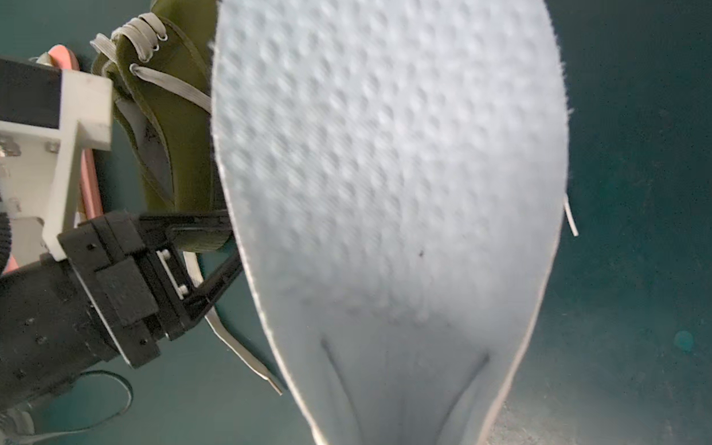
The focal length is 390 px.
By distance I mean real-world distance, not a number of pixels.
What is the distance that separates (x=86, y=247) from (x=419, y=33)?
0.566ft

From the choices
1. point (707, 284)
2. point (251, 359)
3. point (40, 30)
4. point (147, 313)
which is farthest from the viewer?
point (40, 30)

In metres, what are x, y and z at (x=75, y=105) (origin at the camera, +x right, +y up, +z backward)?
(-0.143, 0.055, -0.216)

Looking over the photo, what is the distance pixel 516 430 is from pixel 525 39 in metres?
0.229

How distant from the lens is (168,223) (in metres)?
0.212

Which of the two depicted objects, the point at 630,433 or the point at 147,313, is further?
the point at 630,433

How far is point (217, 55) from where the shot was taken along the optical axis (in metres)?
0.081

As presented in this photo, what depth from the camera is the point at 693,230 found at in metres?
0.205

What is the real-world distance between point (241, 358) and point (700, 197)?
352 mm

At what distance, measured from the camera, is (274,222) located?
81 millimetres

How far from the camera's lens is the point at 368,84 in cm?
8.0

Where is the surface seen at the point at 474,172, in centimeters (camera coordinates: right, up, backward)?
(2.5, 0.9, -7.9)

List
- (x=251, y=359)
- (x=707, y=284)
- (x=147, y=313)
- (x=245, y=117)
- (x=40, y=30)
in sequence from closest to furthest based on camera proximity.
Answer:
(x=245, y=117), (x=147, y=313), (x=707, y=284), (x=251, y=359), (x=40, y=30)

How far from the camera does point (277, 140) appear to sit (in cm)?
8.1

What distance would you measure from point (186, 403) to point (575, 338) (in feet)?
1.139

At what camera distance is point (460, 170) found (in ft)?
0.261

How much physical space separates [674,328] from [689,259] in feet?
0.122

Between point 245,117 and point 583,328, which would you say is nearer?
point 245,117

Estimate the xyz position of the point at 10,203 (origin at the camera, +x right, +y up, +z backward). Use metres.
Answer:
(-0.158, 0.007, -0.190)

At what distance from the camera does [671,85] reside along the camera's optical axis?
22.2cm

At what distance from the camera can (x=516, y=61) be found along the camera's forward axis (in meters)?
0.079

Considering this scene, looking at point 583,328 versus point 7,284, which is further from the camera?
point 583,328

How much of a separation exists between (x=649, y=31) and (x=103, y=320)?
328 mm
